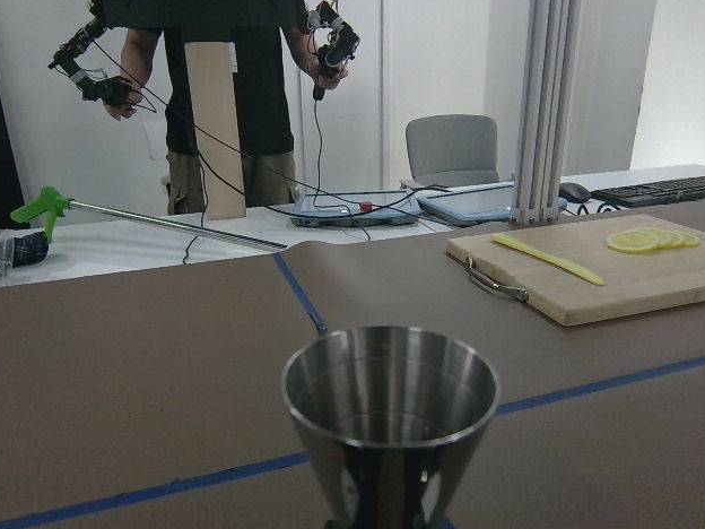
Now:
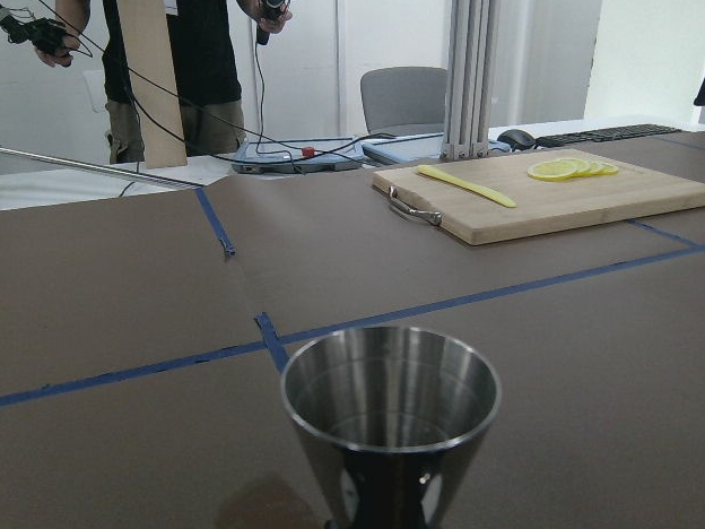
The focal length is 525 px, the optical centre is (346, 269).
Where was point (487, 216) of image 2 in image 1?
[577, 295]
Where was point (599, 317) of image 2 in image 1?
out of view
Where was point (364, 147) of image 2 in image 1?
[419, 200]
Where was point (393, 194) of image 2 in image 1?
[472, 265]
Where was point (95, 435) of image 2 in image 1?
out of view
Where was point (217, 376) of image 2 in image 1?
hidden
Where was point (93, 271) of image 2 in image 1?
[193, 348]
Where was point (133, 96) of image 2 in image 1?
[198, 152]
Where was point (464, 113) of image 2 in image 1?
[535, 180]
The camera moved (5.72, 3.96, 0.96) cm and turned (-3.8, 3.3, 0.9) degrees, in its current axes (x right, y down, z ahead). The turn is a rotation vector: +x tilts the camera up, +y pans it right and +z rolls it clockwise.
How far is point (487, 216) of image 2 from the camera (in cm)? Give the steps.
Match in image 1: (577, 295)
Lens distortion: small
Without the rotation = (577, 295) rotated by (3.8, -3.3, -0.9) degrees = (542, 257)
Disparity in x = 542 − 487 = 55 px
Pixels from centre = 542 − 346 = 196 px
Depth = (focal length × move right − pixels from centre × move ahead) ÷ disparity = (525 × 5.72 − 196 × 0.96) ÷ 55 = (3003 − 188.16) ÷ 55 = 2814.84 ÷ 55 = 51.2 cm
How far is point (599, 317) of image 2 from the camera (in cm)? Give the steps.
Match in image 1: out of view, so can't triangulate
Depth by eye ≈ 36.9 cm
